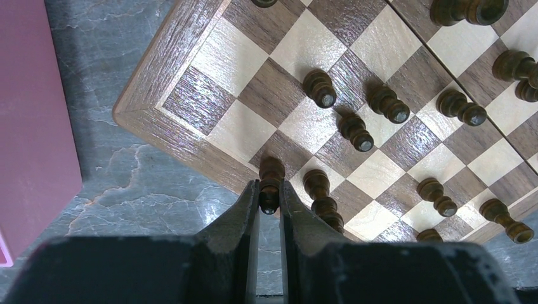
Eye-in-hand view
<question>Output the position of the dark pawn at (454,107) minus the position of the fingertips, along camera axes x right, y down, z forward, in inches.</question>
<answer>(4.1, -1.7, 0.2)</answer>
